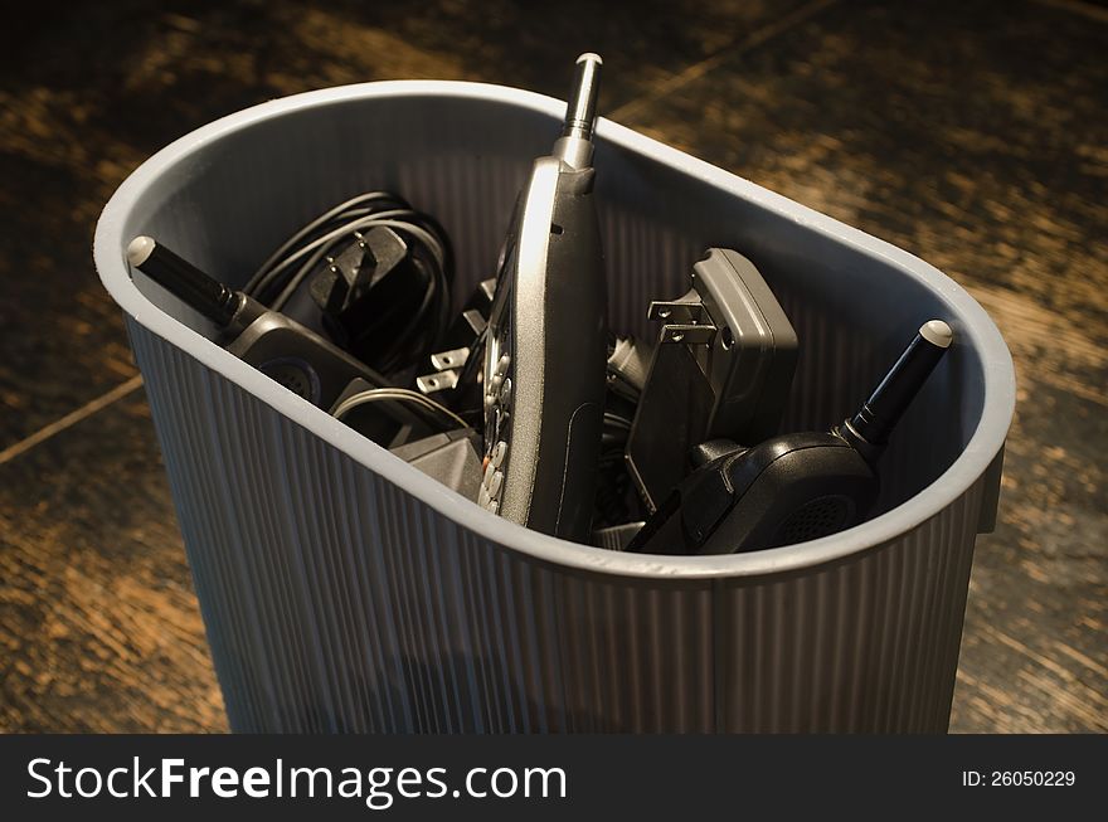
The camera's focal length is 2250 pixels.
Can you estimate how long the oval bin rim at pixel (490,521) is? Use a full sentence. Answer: The real-world length of the oval bin rim at pixel (490,521) comes to approximately 32.0 cm.
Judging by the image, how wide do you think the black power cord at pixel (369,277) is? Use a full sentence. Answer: From the image, the width of the black power cord at pixel (369,277) is estimated at 7.7 cm.
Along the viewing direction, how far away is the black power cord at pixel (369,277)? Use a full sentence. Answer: Relative to the camera, the black power cord at pixel (369,277) sits at a depth of 94.2 cm.
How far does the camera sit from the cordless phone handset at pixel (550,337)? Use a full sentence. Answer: The distance between the lens and the cordless phone handset at pixel (550,337) is 82.3 cm.
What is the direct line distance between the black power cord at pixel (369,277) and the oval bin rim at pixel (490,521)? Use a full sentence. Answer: The distance of the black power cord at pixel (369,277) from the oval bin rim at pixel (490,521) is about 23.8 cm.
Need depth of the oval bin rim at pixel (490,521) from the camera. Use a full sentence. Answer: From where the picture was taken, the oval bin rim at pixel (490,521) is about 73.0 cm away.
